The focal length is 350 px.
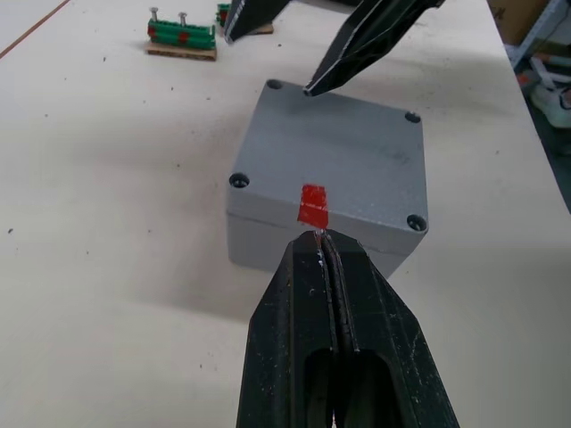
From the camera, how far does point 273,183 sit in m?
0.129

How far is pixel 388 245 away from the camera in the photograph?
13.4 centimetres

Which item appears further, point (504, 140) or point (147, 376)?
point (504, 140)

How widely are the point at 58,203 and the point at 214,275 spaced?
0.086m

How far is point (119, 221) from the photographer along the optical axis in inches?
6.67

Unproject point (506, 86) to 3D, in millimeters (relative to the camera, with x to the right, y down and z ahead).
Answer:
(194, -108, 305)

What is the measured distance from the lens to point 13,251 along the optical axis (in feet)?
0.505

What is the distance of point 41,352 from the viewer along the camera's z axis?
0.437 feet

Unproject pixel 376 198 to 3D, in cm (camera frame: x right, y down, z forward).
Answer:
(3.4, -0.4, 13.1)

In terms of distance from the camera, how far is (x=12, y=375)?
12.8 centimetres

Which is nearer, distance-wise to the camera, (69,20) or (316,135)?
(316,135)

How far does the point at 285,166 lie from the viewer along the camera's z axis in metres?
0.135

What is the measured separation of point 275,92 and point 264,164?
0.046 metres

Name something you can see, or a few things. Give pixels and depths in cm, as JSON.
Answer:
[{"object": "lid", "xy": [343, 160], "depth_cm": 14.1}]

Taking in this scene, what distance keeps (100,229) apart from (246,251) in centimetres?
7.3

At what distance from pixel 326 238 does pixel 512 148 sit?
236 mm

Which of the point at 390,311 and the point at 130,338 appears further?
the point at 130,338

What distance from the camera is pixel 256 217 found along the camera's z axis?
0.135m
